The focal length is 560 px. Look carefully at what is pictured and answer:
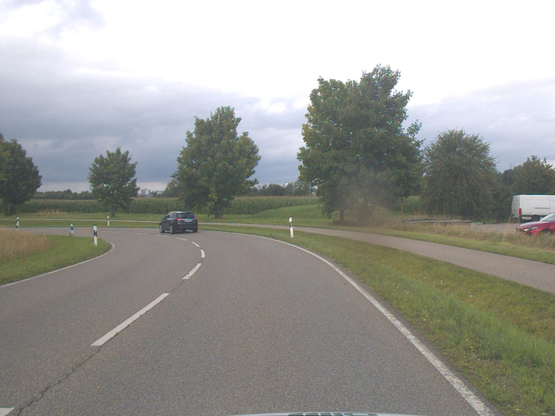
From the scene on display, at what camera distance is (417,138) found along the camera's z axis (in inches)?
1609

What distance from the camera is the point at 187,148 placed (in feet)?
195

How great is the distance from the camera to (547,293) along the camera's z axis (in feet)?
35.2

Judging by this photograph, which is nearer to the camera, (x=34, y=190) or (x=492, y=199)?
(x=492, y=199)

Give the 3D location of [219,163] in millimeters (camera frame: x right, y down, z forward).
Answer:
(-5707, -4212, 55769)

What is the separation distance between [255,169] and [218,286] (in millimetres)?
50789

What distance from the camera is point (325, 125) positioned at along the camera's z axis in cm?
4037

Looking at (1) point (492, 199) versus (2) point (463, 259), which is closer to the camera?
(2) point (463, 259)

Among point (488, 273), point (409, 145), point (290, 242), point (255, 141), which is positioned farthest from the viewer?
point (255, 141)

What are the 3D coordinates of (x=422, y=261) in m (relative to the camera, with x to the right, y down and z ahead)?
(4.40, 1.56, 16.84)

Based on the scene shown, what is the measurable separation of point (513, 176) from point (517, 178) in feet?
2.90

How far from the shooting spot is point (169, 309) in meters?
8.55

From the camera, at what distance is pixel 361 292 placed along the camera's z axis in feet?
32.6

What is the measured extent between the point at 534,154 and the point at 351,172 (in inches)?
1189

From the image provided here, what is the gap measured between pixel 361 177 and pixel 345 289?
94.1 ft

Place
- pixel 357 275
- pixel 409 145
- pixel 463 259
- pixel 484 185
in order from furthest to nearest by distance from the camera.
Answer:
pixel 484 185
pixel 409 145
pixel 463 259
pixel 357 275

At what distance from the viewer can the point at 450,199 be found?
164ft

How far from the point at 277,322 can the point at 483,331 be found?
8.59ft

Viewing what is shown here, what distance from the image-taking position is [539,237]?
23720 mm

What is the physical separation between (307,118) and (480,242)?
23801 millimetres

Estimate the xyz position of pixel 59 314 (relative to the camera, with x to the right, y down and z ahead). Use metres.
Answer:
(-3.12, 1.47, 8.21)

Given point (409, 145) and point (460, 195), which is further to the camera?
point (460, 195)

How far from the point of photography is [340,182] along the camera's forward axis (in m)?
38.5
